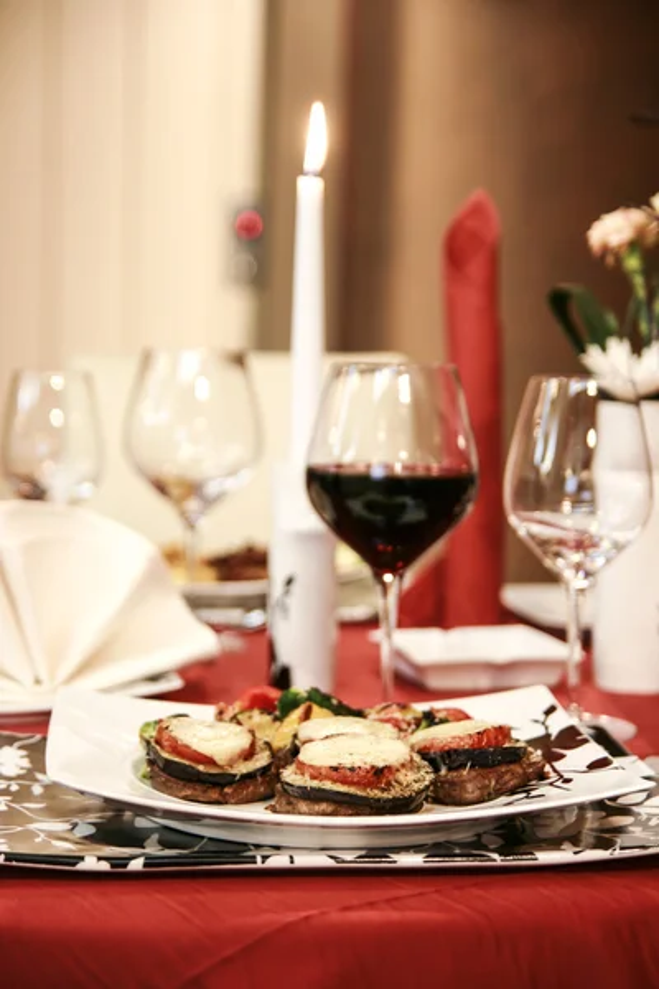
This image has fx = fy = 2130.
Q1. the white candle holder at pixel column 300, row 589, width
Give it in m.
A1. About 0.04 m.

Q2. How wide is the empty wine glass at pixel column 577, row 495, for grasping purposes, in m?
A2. About 0.09 m.

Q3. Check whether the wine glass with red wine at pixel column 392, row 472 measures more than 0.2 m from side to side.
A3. No.

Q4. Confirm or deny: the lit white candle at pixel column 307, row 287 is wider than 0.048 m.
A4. No.

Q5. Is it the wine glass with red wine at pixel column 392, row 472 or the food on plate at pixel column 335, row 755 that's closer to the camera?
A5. The food on plate.

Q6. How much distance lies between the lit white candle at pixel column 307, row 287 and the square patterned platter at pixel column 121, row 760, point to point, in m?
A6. About 0.43 m.

